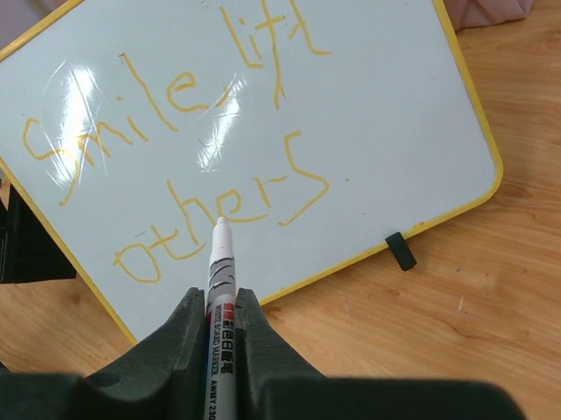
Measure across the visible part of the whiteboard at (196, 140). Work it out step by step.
Real size: about 34.7 cm
Edges: (29, 203), (457, 44)
Apparent size = sqrt((457 - 29)^2 + (203 - 44)^2) = 457 px
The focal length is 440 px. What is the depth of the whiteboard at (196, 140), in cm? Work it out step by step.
Distance = focal length * real size / apparent size = 440 * 34.7 / 457 = 33.4 cm
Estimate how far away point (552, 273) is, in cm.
31.6
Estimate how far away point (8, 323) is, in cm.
57.0
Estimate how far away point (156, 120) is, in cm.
33.0
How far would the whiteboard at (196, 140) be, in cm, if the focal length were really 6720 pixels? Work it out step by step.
Distance = focal length * real size / apparent size = 6720 * 34.7 / 457 = 510.2 cm
